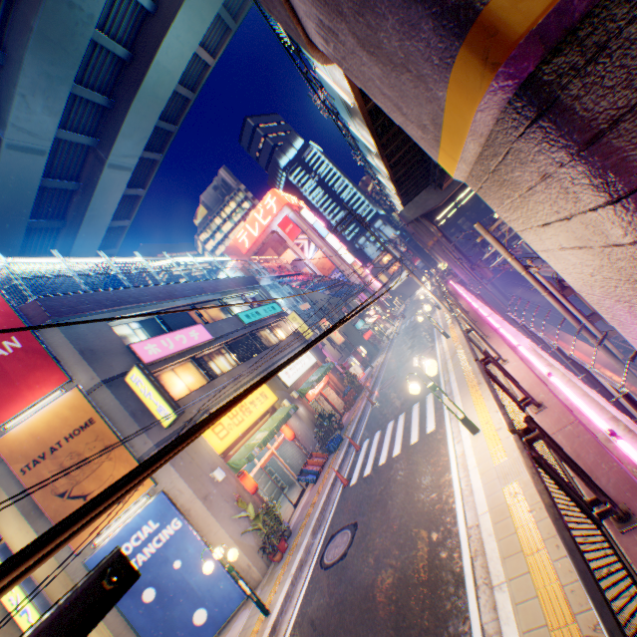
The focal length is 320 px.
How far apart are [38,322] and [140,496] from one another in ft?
23.7

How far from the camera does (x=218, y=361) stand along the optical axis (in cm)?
1745

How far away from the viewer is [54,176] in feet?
69.0

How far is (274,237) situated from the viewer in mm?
60679

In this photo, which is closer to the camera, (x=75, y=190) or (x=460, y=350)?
(x=460, y=350)

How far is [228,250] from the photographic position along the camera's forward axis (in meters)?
64.2

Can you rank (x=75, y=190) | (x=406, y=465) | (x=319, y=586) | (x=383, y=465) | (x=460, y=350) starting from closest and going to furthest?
(x=319, y=586)
(x=406, y=465)
(x=383, y=465)
(x=460, y=350)
(x=75, y=190)

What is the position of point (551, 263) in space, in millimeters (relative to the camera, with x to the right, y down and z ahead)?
(3173, -746, 4344)

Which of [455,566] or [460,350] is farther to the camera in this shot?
[460,350]

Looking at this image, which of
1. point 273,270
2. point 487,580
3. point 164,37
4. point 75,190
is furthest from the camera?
point 273,270

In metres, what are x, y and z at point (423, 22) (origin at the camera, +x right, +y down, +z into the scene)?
(0.75, -2.13, 2.29)

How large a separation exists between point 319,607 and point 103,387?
966 centimetres

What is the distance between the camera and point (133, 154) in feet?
72.0

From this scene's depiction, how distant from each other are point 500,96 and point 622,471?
4.04 metres

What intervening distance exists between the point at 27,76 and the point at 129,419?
16.9 m

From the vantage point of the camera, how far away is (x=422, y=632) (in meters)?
5.17

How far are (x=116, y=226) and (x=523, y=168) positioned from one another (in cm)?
3245

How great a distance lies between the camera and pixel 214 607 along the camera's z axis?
32.6 ft

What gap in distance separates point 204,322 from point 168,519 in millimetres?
10806

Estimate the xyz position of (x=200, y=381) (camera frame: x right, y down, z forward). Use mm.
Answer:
(-5739, 3061, 15549)

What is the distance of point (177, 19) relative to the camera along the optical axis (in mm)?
17568

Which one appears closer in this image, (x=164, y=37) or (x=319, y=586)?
(x=319, y=586)

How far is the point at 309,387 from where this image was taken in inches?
770
